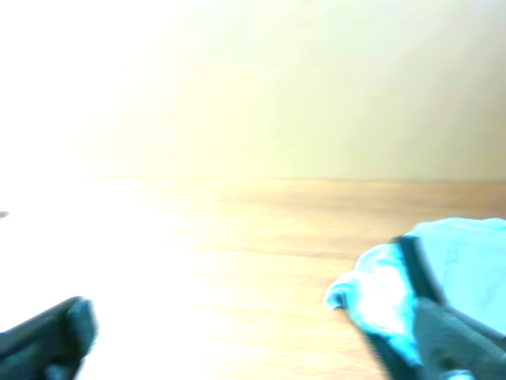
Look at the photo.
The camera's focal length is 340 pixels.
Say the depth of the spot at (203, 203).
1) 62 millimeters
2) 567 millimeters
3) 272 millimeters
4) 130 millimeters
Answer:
2)
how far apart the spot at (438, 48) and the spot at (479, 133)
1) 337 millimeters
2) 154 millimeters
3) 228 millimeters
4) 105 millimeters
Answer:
2)
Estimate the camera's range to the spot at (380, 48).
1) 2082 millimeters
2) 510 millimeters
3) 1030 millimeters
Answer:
2)
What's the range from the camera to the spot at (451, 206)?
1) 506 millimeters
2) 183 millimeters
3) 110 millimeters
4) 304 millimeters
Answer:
1)
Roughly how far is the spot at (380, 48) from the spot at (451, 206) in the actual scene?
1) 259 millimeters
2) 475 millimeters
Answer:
1)
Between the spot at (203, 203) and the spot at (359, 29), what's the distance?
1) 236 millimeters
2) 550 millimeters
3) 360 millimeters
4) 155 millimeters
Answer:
3)
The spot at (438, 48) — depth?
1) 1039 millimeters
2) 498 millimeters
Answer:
2)
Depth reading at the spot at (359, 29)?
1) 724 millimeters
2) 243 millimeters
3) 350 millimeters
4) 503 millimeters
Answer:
4)
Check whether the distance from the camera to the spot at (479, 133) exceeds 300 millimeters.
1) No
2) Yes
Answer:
2)
